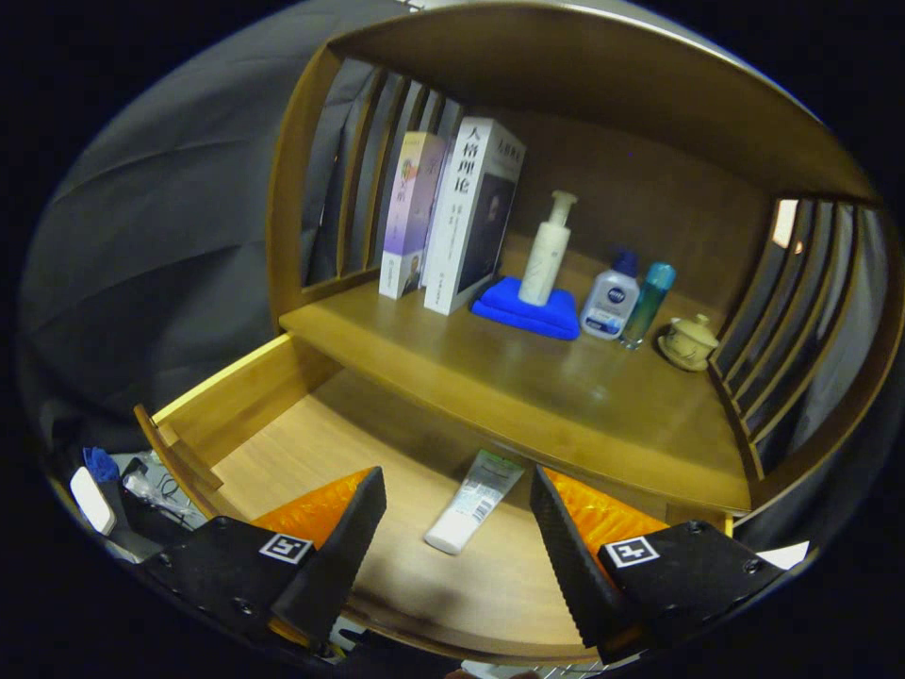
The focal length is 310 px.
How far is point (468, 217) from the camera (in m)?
0.286
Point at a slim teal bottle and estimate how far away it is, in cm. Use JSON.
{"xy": [660, 279], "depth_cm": 31.7}
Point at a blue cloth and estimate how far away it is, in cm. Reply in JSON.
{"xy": [551, 319], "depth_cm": 35.3}
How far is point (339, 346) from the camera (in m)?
0.268
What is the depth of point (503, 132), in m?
0.250
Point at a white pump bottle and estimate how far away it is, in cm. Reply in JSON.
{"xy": [551, 241], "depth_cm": 35.6}
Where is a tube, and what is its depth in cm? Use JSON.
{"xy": [492, 477], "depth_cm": 28.4}
